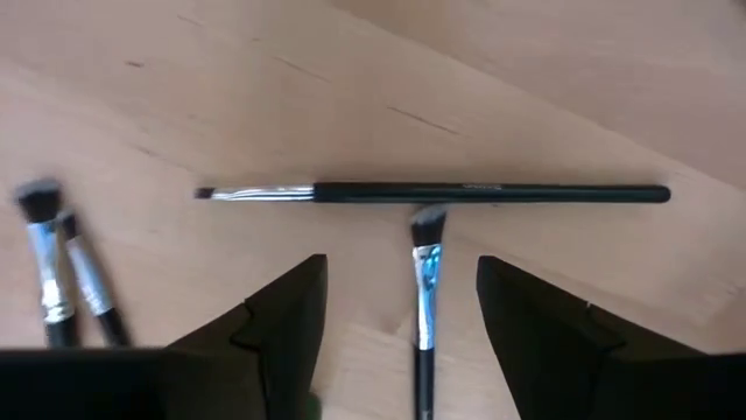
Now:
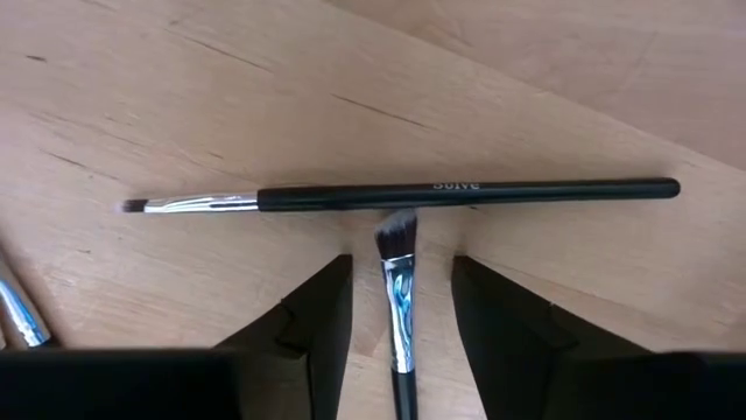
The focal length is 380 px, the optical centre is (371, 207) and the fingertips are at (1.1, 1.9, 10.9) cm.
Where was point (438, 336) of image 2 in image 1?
[457, 318]
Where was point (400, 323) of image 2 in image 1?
[425, 304]
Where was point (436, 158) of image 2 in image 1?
[466, 161]
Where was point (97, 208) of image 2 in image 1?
[168, 193]
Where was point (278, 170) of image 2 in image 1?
[327, 166]
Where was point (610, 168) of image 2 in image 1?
[613, 175]
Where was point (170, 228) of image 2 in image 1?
[231, 213]
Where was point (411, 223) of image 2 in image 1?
[441, 216]
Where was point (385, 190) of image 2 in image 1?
[422, 188]
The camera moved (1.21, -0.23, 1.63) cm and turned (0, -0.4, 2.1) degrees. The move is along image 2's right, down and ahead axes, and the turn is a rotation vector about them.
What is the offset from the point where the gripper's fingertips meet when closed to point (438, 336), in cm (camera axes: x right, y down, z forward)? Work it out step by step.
Same point in image 1: (457, 318)
Lens distortion: small
Without the rotation = (457, 318) rotated by (0, 0.4, -2.1) degrees = (464, 315)
Parallax in x = 464 − 438 = 26 px
Pixels from centre = 464 − 371 = 93 px
Depth = (focal length × move right − pixels from centre × move ahead) ÷ parallax = (380 × 1.21 − 93 × 1.63) ÷ 26 = (459.8 − 151.59) ÷ 26 = 308.21 ÷ 26 = 11.9 cm
Right of the camera = (x − centre x) × depth ÷ focal length = (438 − 371) × 11.9 ÷ 380 = 2.1 cm
Down from the camera = (y − centre y) × depth ÷ focal length = (336 − 207) × 11.9 ÷ 380 = 4.0 cm
From the fingertips = (right, down, depth) − fingertips = (2.1, 4.0, 11.9) − (1.1, 1.9, 10.9) = (1.0, 2.1, 1.0) cm
Is that point where the fingertips would close? no
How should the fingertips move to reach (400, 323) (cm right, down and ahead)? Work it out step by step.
Same point in image 1: (425, 304)
Lens distortion: small
Without the rotation = (425, 304) rotated by (0, 0.4, -2.1) degrees = (431, 302)
Parallax in x = 431 − 400 = 31 px
Pixels from centre = 431 − 371 = 60 px
Depth = (focal length × move right − pixels from centre × move ahead) ÷ parallax = (380 × 1.21 − 60 × 1.63) ÷ 31 = (459.8 − 97.8) ÷ 31 = 362 ÷ 31 = 11.7 cm
Right of the camera = (x − centre x) × depth ÷ focal length = (400 − 371) × 11.7 ÷ 380 = 0.9 cm
Down from the camera = (y − centre y) × depth ÷ focal length = (323 − 207) × 11.7 ÷ 380 = 3.6 cm
From the fingertips = (right, down, depth) − fingertips = (0.9, 3.6, 11.7) − (1.1, 1.9, 10.9) = (-0.2, 1.7, 0.8) cm
Is that point where the fingertips would close? no
